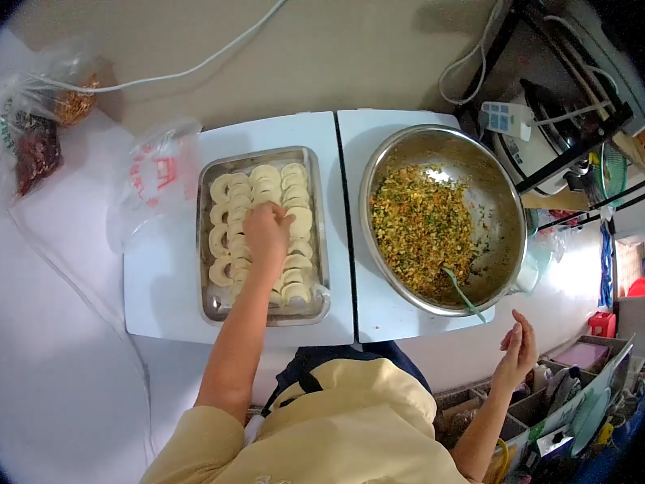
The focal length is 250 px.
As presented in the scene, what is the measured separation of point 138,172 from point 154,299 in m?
0.34

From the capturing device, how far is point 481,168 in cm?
49.1

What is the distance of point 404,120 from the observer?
1.747 ft

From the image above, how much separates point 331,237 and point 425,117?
396 mm

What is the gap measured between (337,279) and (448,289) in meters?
0.23

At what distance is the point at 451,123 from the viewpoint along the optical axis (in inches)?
21.05

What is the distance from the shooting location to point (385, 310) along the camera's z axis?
47.8cm

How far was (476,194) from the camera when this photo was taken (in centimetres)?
49.1

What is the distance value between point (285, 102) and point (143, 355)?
0.81 metres

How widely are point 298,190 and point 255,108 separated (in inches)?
12.02

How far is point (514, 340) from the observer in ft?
0.83

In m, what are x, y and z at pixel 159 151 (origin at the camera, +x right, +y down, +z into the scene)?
(-0.423, -0.244, 0.516)

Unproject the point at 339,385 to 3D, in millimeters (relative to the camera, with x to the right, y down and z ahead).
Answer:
(30, 222, 340)

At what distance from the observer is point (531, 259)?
3.716 ft

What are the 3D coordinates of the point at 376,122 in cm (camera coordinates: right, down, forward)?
(13.1, -28.3, 53.2)

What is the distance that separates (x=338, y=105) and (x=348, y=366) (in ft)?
2.02

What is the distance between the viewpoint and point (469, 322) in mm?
448

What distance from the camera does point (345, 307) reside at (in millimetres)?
484
